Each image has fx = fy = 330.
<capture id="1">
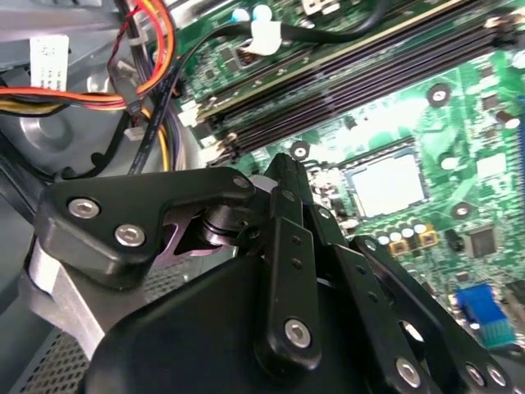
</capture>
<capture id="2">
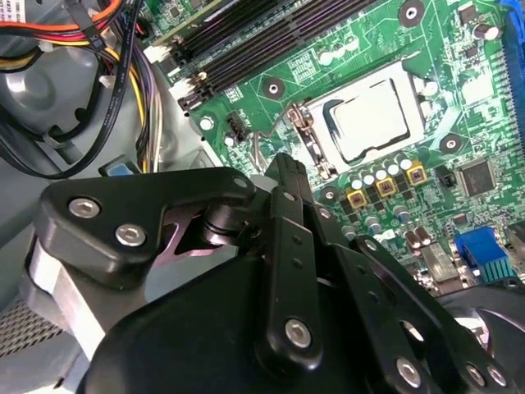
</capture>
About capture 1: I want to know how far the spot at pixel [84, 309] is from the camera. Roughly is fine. 7 cm.
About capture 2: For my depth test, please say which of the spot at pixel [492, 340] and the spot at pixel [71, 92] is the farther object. The spot at pixel [71, 92].
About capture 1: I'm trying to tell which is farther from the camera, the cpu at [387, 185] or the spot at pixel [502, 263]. The spot at pixel [502, 263].
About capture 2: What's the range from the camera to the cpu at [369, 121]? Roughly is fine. 18 cm.
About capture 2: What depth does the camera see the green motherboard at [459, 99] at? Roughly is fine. 17 cm.
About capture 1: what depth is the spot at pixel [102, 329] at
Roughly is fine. 6 cm.
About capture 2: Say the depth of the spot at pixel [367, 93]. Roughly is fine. 17 cm.
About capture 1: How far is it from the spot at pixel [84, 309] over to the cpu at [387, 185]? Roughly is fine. 16 cm.
